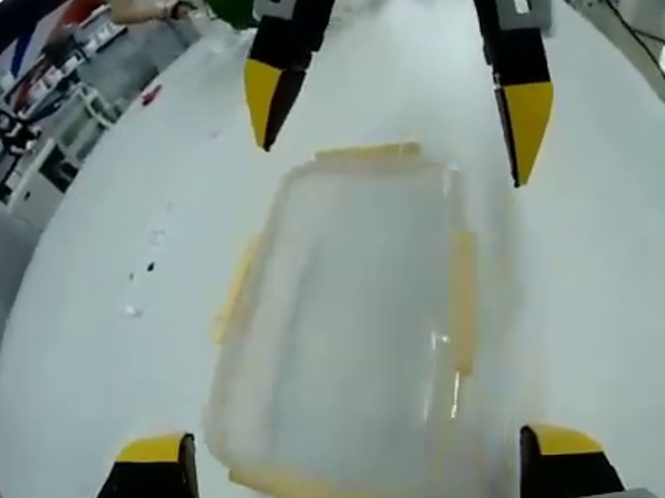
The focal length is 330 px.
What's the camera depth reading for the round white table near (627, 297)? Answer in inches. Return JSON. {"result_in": 5.9}
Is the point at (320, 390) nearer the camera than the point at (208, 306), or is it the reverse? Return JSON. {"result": "point at (320, 390)"}
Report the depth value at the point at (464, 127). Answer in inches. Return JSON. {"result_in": 10.8}
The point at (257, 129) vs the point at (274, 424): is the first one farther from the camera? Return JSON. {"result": false}
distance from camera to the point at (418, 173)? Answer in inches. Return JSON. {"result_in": 10.2}
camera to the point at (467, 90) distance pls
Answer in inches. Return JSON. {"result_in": 12.1}
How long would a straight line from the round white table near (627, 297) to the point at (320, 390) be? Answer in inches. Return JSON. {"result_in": 8.4}
